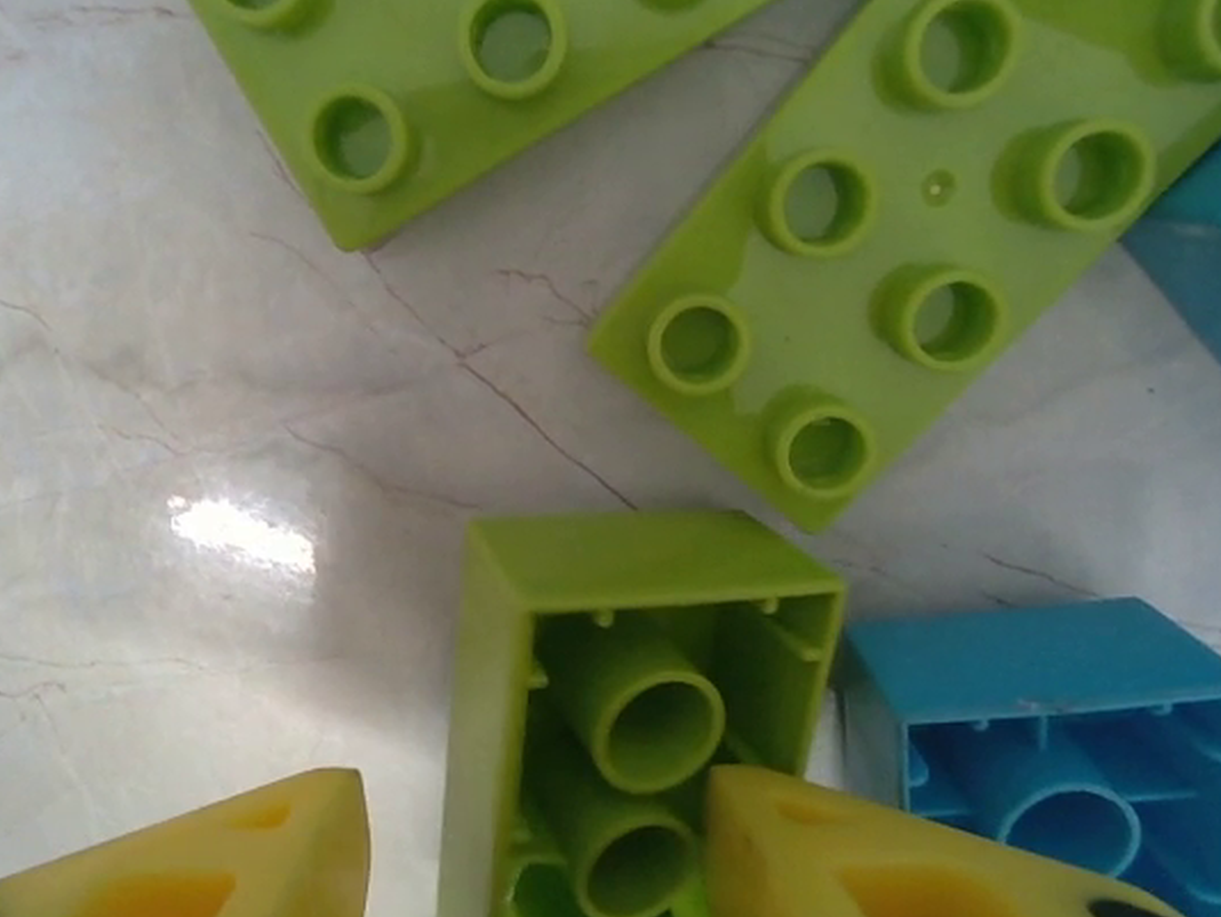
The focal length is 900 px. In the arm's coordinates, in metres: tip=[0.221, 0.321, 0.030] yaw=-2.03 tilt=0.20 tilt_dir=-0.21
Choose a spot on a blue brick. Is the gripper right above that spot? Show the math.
Blue brick: pixel (1080, 735)
Spot straight below the gripper: (531, 813)
Gap right in the image ≈ 0.056 m
Gap up in the image ≈ 0.009 m
Image right, in the arm's axes = (cos(yaw), sin(yaw)) = (cos(-2.03), sin(-2.03)) = (-0.443, -0.896)
Image up, in the arm's axes = (-sin(yaw), cos(yaw)) = (0.896, -0.443)
Move = gap right × image right + gap up × image up = 0.056 × (-0.443, -0.896) + 0.009 × (0.896, -0.443) = (-0.017, -0.054) m
Goal = tip + move = (0.221, 0.321) + (-0.017, -0.054) = (0.204, 0.267) m
Distance to move = √((-0.017)² + (-0.054)²) = 0.057 m
Lined up (within 0.02 m)? 0.057 ≥ 0.02, so no
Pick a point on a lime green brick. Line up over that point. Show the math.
Lime green brick: pixel (1039, 72)
Spot straight below the gripper: (531, 813)
Gap right in the image ≈ 0.045 m
Gap up in the image ≈ 0.071 m
Image right, in the arm's axes = (cos(yaw), sin(yaw)) = (cos(-2.03), sin(-2.03)) = (-0.443, -0.896)
Image up, in the arm's axes = (-sin(yaw), cos(yaw)) = (0.896, -0.443)
Move = gap right × image right + gap up × image up = 0.045 × (-0.443, -0.896) + 0.071 × (0.896, -0.443) = (0.044, -0.072) m
Goal = tip + move = (0.221, 0.321) + (0.044, -0.072) = (0.265, 0.249) m
Distance to move = √(0.044² + (-0.072)²) = 0.084 m
Lined up already (within 0.02 m)? 0.084 ≥ 0.02, so no
